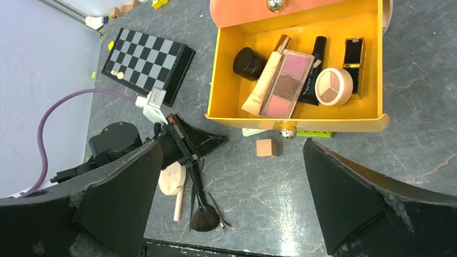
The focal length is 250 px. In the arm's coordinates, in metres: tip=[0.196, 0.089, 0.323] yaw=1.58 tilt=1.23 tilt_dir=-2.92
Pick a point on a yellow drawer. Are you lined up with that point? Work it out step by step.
Yellow drawer: at (350, 122)
Going straight down, the gripper lands at: (334, 173)
Gap right in the image ≈ 0.050 m
Gap up in the image ≈ 0.043 m
Image right, in the arm's axes = (cos(yaw), sin(yaw)) = (cos(1.58), sin(1.58)) = (-0.009, 1.000)
Image up, in the arm's axes = (-sin(yaw), cos(yaw)) = (-1.000, -0.009)
Move = gap right × image right + gap up × image up = 0.050 × (-0.009, 1.000) + 0.043 × (-1.000, -0.009) = (-0.043, 0.050) m
New position = tip + move = (0.196, 0.089) + (-0.043, 0.050) = (0.153, 0.139) m
Distance to move = √((-0.043)² + 0.050²) = 0.066 m
Lined up (within 0.02 m)? 0.066 ≥ 0.02, so no
